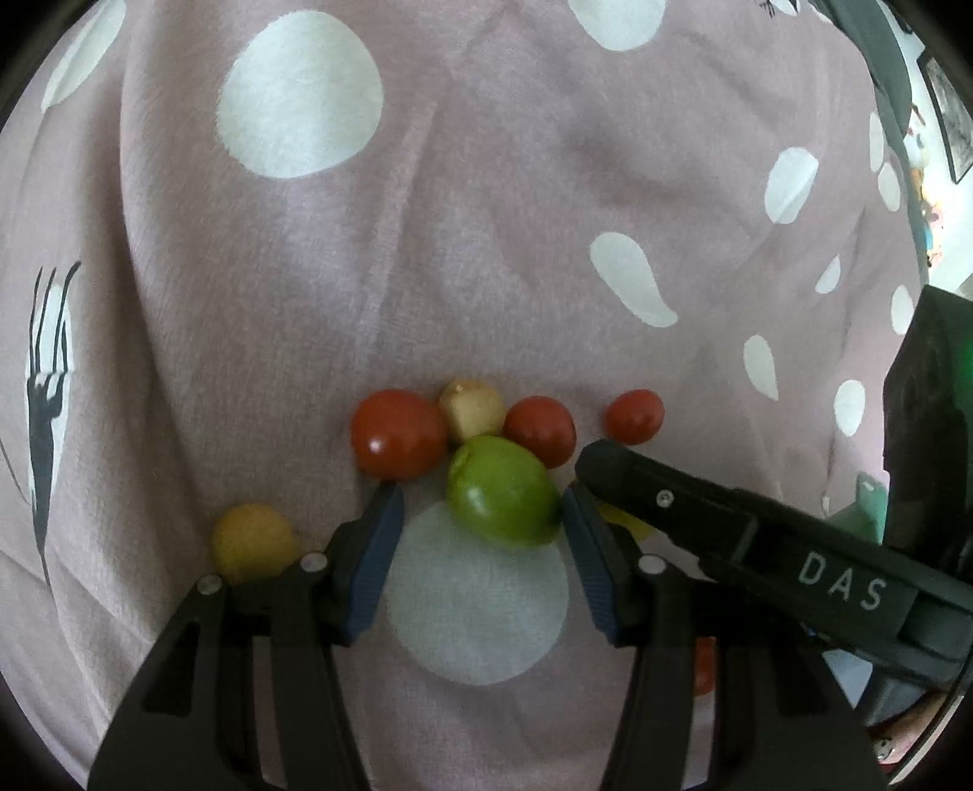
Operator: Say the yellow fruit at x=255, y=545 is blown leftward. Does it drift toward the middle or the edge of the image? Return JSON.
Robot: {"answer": "the edge"}
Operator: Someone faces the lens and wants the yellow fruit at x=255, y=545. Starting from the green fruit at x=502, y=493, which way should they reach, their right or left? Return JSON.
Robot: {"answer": "right"}
